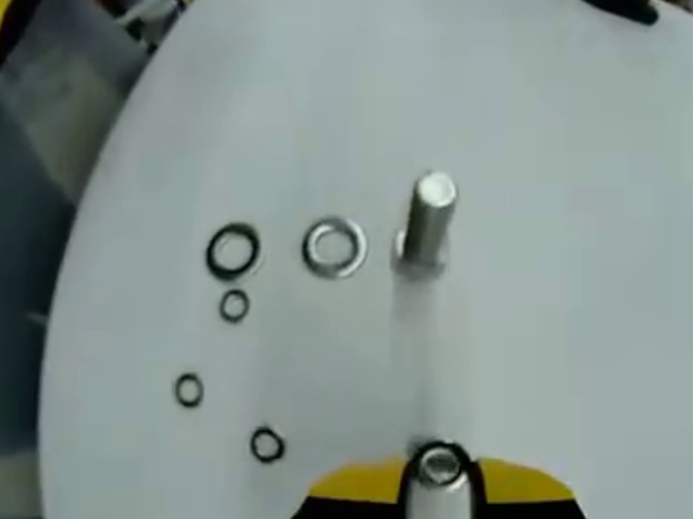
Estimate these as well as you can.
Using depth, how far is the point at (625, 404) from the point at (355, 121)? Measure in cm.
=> ~24.1cm
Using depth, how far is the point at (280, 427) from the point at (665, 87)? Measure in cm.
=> ~42.2cm
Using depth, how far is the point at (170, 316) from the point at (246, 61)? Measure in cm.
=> ~20.2cm
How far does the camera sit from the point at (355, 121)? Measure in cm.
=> ~25.3cm
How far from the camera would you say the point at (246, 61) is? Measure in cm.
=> ~28.7cm
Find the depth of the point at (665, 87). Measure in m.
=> ~0.265m
